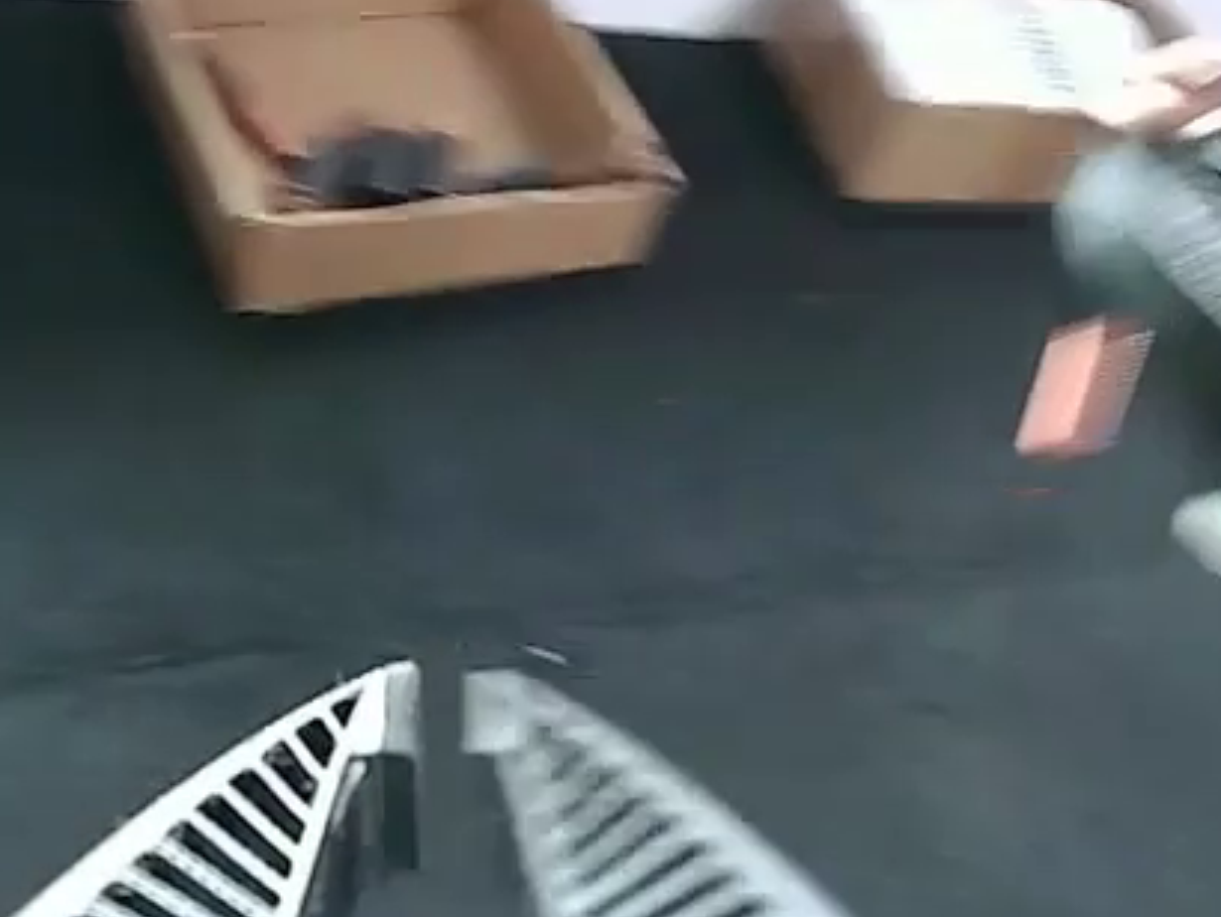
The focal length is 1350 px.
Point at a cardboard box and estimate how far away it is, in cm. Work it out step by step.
Pixel: (463, 239)
Opposite edges: (170, 131), (615, 72)
Size in the image = √((615 − 170)² + (131 − 72)²) = 449 px
True size ≈ 15.9 cm
Depth = focal length × true size ÷ size in the image = 1350 × 15.9 ÷ 449 = 47.8 cm
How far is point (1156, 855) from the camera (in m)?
0.401
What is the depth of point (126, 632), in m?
0.358
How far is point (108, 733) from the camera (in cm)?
34.0
